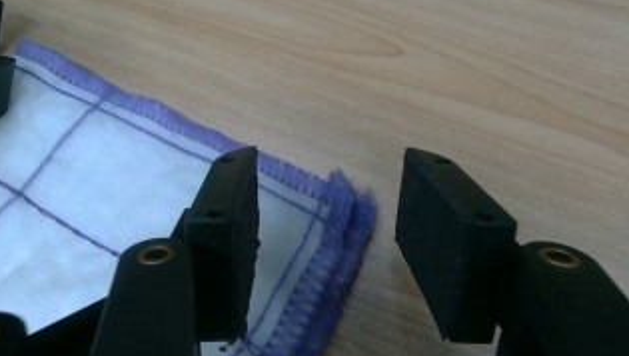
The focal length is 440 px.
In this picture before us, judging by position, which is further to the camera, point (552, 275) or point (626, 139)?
point (626, 139)

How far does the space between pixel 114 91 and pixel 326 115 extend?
7.8 centimetres

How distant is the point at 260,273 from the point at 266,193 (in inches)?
0.95

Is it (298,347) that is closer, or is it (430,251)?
(430,251)

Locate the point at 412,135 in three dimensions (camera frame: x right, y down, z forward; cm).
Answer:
(3.0, -1.3, 13.7)

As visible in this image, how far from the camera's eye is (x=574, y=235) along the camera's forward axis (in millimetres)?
118

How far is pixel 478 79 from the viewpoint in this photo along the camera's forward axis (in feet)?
0.477

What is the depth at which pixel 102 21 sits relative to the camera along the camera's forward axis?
6.81 inches

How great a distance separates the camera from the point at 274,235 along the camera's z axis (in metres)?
0.123

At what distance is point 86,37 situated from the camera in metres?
0.169

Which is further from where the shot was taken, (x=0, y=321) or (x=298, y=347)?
(x=298, y=347)

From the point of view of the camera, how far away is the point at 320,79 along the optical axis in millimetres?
150

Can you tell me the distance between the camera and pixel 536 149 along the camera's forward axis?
0.430ft

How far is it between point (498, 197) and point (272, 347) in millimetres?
73

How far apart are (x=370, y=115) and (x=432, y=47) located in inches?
1.45

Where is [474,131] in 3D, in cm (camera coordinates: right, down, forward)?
(4.9, -1.4, 13.6)

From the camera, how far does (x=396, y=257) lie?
11.8 cm

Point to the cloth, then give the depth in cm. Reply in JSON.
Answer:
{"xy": [64, 197], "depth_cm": 13.3}
